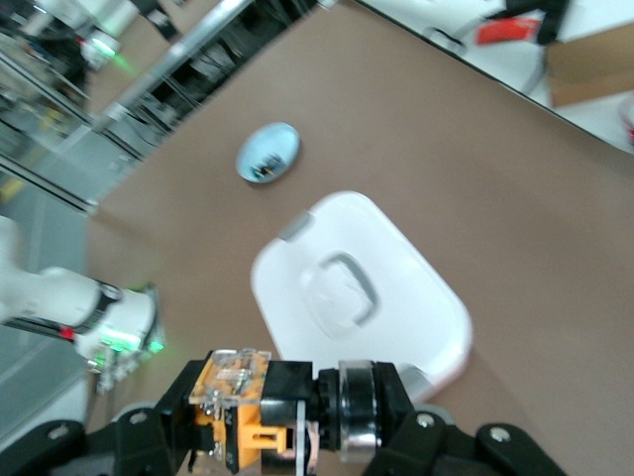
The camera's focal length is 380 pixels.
Q1. Find the distance between the orange switch at pixel (239, 411) and the camera.
a) 20.8 centimetres b) 12.3 centimetres
A1. b

Q2. Give me the depth of the point at (268, 115).
a) 55.3 centimetres b) 27.3 centimetres c) 111.9 centimetres d) 13.5 centimetres
A2. c

Q3. Which of the two, the point at (362, 305) or the point at (194, 142), is further from the camera?
a) the point at (362, 305) b) the point at (194, 142)
A3. b

Q4. Depth estimate for the point at (485, 410), please.
a) 105.6 centimetres b) 52.6 centimetres
A4. b

